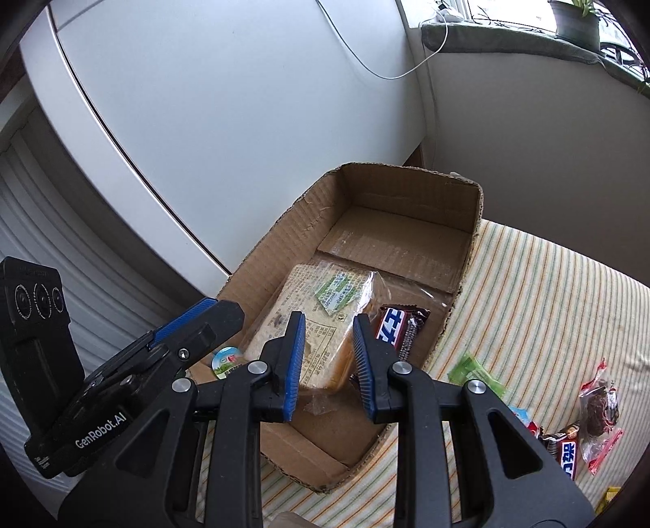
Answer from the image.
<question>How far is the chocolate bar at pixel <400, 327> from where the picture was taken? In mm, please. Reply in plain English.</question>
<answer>The chocolate bar at pixel <400, 327> lies at roughly 176 millimeters from the camera.</answer>
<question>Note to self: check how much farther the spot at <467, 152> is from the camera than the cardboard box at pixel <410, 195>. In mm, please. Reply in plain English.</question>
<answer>The spot at <467, 152> is more remote from the camera than the cardboard box at pixel <410, 195> by 318 millimeters.</answer>
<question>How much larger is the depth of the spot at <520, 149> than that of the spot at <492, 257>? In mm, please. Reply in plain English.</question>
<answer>The camera's distance to the spot at <520, 149> is greater than its distance to the spot at <492, 257> by 229 millimeters.</answer>
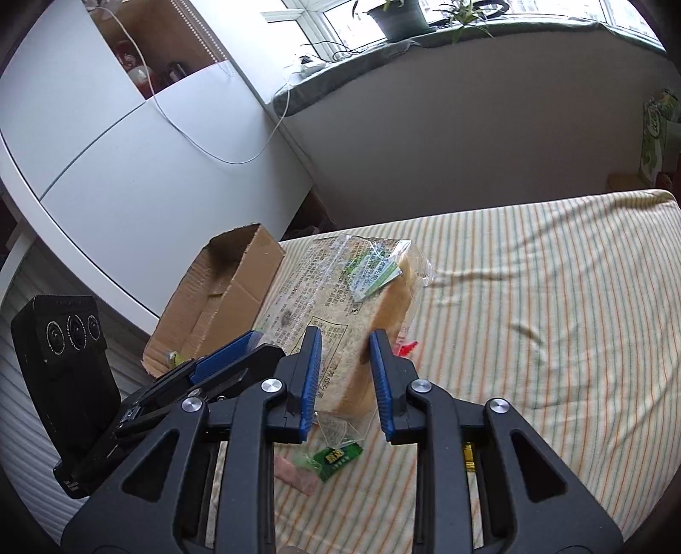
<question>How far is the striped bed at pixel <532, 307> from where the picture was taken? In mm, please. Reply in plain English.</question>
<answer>The striped bed at pixel <532, 307> lies at roughly 177 millimeters from the camera.</answer>
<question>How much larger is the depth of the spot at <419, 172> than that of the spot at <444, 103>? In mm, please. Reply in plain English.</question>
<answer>The camera's distance to the spot at <419, 172> is greater than its distance to the spot at <444, 103> by 186 millimeters.</answer>
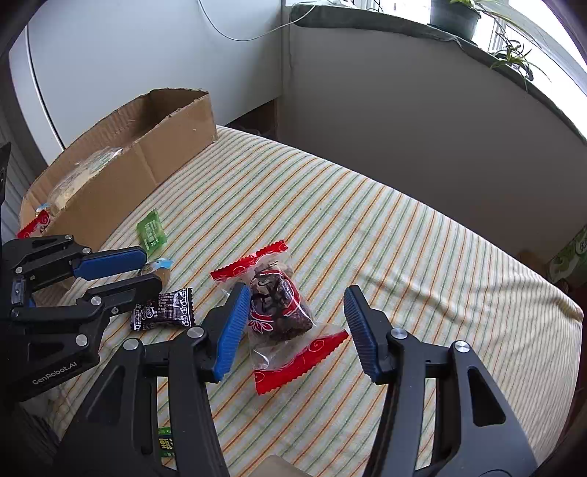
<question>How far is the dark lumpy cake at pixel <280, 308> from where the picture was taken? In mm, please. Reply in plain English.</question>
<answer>The dark lumpy cake at pixel <280, 308> lies at roughly 113 millimeters from the camera.</answer>
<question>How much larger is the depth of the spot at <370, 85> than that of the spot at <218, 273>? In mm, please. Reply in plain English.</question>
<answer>The camera's distance to the spot at <370, 85> is greater than its distance to the spot at <218, 273> by 332 millimeters.</answer>
